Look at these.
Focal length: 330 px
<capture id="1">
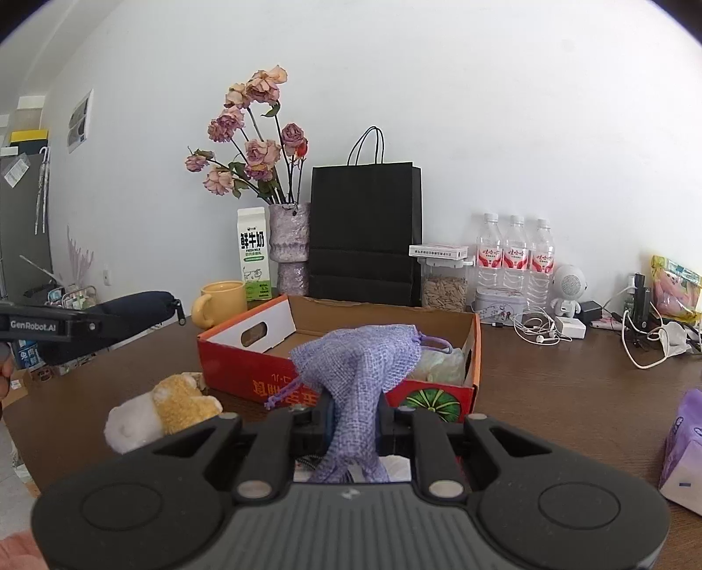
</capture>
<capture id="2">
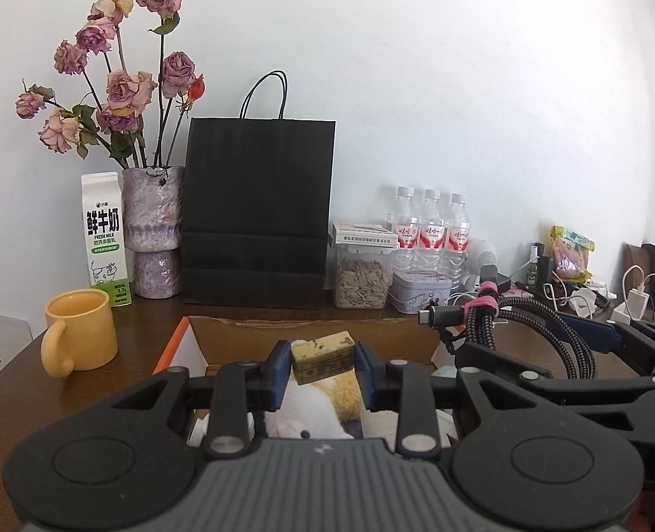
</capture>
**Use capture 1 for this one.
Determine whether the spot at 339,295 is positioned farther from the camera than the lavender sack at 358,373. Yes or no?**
yes

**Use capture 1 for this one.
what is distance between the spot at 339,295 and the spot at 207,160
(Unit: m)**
0.522

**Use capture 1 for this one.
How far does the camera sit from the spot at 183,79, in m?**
0.879

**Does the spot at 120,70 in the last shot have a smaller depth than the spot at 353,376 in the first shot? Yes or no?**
no

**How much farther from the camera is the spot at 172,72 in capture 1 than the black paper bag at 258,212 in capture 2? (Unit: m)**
0.351

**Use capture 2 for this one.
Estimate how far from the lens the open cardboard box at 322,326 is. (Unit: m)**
0.372

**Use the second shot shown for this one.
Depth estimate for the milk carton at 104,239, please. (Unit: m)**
0.456

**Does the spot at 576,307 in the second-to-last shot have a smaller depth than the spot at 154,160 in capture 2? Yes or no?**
no

